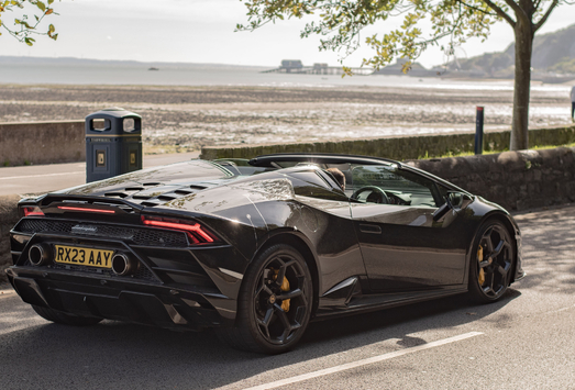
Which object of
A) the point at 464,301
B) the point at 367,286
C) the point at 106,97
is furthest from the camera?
the point at 106,97

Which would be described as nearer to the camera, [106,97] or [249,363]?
[249,363]

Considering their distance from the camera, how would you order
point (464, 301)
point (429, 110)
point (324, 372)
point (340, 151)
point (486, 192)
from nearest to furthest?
point (324, 372)
point (464, 301)
point (486, 192)
point (340, 151)
point (429, 110)

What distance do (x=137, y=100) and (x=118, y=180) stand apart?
2104 inches

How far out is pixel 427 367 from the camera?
5165 mm

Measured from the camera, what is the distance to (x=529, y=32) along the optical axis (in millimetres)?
16191

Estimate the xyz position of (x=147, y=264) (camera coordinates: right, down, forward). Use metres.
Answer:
(-0.83, 0.41, 4.92)

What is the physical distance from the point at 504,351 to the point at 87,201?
9.44 ft

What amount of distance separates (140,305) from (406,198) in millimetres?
2570

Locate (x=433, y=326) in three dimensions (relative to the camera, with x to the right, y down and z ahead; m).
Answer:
(1.09, 0.99, 6.27)

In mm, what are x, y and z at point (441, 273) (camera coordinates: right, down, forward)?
(1211, 614, 6599)

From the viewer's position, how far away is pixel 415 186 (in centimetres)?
671

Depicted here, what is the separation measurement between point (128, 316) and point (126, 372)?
336mm

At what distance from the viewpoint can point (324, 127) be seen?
3385cm

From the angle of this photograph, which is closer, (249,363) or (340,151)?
(249,363)

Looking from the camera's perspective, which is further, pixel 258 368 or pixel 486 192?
pixel 486 192

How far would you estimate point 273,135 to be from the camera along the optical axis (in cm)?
2913

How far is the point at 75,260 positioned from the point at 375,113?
138 feet

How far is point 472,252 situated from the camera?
6.87 metres

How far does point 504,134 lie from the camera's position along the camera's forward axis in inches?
774

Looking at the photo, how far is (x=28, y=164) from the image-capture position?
18.2 meters

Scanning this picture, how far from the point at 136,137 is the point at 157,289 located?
5.47m

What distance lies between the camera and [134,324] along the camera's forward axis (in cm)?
619
